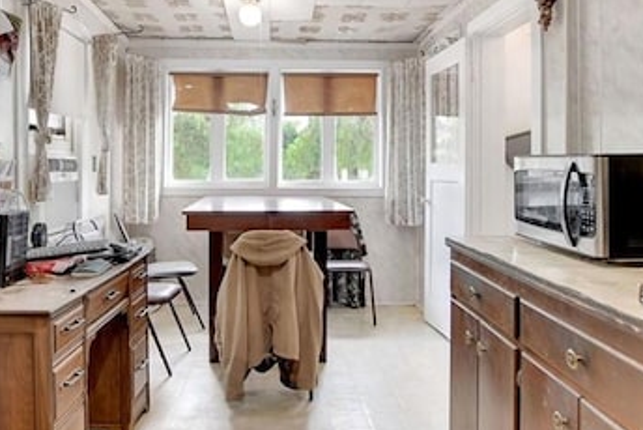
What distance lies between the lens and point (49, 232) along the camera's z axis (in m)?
3.56

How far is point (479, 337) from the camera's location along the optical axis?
2.21 meters

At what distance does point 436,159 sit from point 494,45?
115 cm

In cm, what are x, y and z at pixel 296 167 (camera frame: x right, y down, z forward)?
(-25, -46, 565)

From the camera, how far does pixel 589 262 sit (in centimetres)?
191

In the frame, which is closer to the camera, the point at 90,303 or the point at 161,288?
the point at 90,303

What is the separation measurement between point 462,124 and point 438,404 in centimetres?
188

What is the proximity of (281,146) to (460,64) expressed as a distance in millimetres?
1981

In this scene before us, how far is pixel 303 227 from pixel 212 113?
2.38 m

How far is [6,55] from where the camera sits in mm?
2692

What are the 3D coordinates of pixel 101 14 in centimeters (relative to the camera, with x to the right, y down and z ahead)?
(-169, -154, 440)

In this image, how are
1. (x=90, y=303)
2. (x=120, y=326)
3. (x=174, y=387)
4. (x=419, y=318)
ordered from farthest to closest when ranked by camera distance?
1. (x=419, y=318)
2. (x=174, y=387)
3. (x=120, y=326)
4. (x=90, y=303)

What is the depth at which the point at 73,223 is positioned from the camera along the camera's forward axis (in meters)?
3.94

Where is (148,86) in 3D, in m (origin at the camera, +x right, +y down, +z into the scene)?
(-1.54, -1.14, 5.17)

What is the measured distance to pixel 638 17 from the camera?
2323 millimetres

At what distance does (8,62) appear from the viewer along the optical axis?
2.73 meters

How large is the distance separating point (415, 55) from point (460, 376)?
371 cm

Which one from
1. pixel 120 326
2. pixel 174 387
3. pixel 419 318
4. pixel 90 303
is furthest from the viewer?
pixel 419 318

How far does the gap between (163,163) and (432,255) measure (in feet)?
8.33

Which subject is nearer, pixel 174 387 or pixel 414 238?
pixel 174 387

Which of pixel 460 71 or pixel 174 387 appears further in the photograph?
pixel 460 71

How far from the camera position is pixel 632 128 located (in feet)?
7.83

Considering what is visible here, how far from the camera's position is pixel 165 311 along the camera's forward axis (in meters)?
5.23
